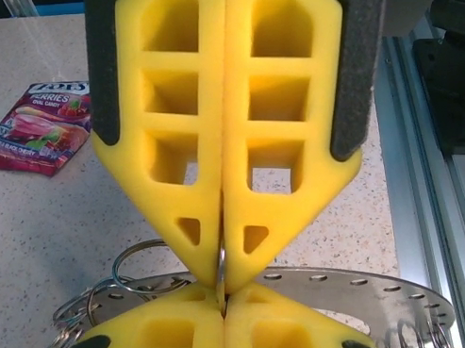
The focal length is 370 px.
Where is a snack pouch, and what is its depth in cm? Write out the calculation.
Location: (45, 127)
Endpoints: (11, 169), (83, 82)
Size in the image = √((83 - 11)² + (169 - 82)²) = 113 px
Physical size ≈ 14.1 cm
Depth = focal length × physical size / size in the image = 370 × 14.1 / 113 = 46.2 cm
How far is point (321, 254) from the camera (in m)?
0.30
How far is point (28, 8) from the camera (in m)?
0.78
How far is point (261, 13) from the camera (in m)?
0.07
